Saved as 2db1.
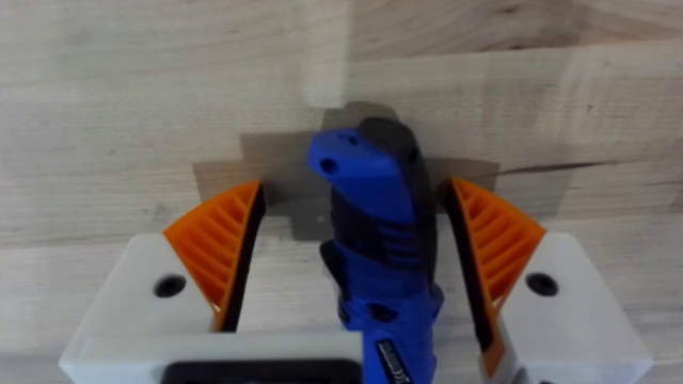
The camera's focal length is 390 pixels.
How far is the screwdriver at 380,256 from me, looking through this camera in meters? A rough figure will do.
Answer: 0.16m
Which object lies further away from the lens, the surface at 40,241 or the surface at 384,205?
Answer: the surface at 40,241
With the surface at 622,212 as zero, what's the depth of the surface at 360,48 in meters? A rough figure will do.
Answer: -0.05m
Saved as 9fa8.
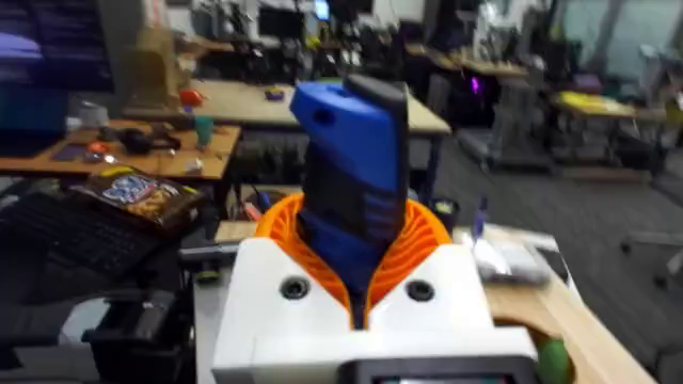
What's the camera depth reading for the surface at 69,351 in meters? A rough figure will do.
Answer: 0.36m
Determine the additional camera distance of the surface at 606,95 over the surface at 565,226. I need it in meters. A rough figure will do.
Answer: 1.28m
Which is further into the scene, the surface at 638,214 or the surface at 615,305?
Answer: the surface at 638,214
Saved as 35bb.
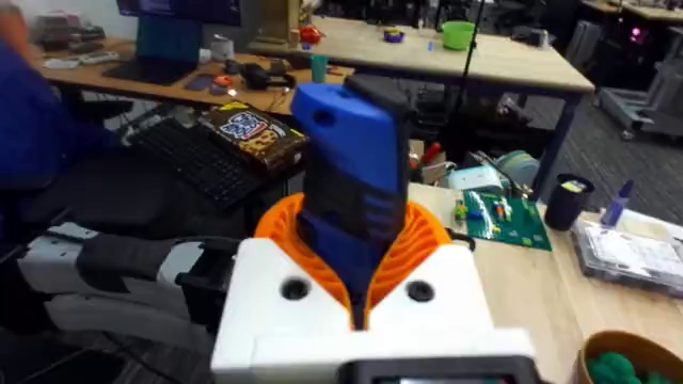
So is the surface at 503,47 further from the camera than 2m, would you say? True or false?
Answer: true
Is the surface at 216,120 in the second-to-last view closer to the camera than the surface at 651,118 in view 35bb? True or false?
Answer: true
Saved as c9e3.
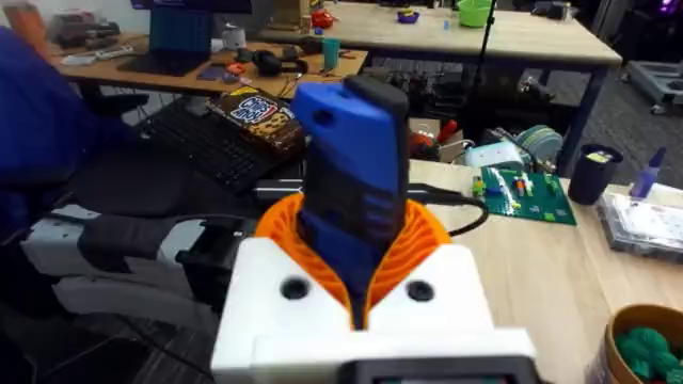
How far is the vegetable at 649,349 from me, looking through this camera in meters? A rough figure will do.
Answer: 0.43m
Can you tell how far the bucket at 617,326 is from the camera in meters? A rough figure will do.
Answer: 0.45m
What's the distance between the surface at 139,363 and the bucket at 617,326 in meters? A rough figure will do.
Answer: 1.47m
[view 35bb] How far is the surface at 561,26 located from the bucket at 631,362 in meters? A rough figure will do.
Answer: 5.14m
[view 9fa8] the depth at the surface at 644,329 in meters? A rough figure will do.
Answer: 2.00m
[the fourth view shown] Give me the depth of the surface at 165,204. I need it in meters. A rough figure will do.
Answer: 1.42m
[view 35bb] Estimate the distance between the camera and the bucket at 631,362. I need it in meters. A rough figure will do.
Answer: 0.50m
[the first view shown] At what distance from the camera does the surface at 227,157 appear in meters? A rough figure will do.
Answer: 0.19m
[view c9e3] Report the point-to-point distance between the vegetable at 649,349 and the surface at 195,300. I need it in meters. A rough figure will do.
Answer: 0.49m
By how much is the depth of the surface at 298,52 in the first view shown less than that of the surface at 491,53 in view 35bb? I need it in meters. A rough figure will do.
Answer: 2.20m
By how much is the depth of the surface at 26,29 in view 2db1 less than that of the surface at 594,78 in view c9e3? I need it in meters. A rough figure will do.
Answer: 1.80m
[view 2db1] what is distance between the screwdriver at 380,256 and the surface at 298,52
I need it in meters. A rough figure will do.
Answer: 0.09m
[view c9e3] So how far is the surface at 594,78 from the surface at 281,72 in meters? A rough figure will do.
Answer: 1.55m
